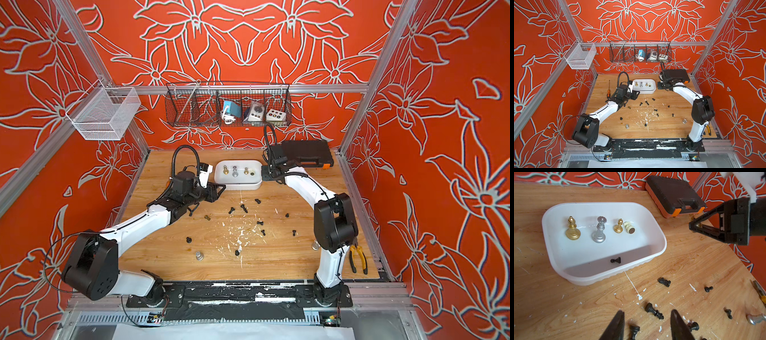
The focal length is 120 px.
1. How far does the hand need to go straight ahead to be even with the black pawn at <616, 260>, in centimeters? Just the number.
17.5
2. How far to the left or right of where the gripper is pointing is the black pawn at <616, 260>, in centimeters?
7.4 left
